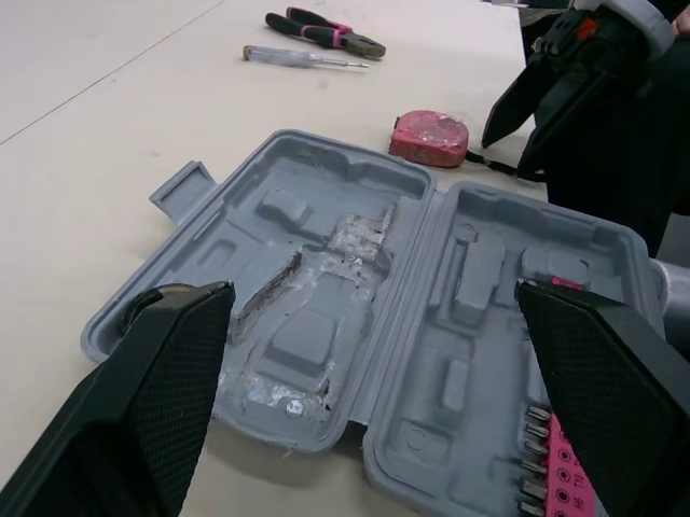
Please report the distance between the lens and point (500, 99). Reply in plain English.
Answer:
Along the camera's viewing axis, point (500, 99) is 0.322 m out.
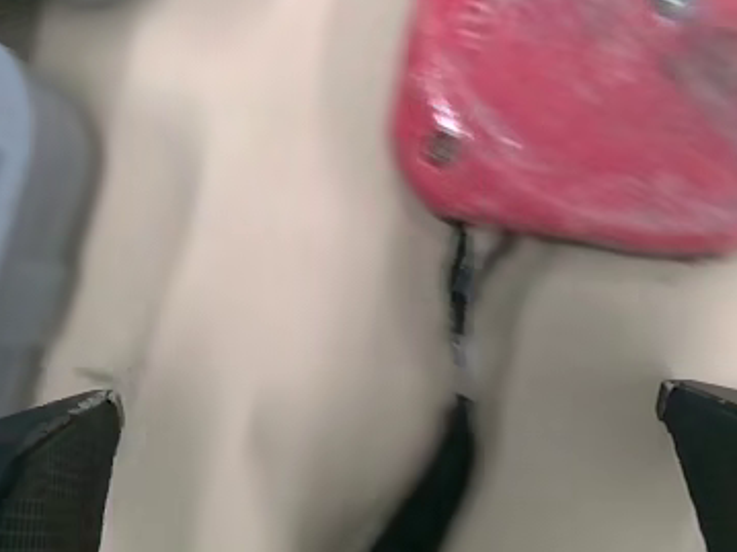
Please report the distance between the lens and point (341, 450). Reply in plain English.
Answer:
Along the camera's viewing axis, point (341, 450) is 0.114 m out.
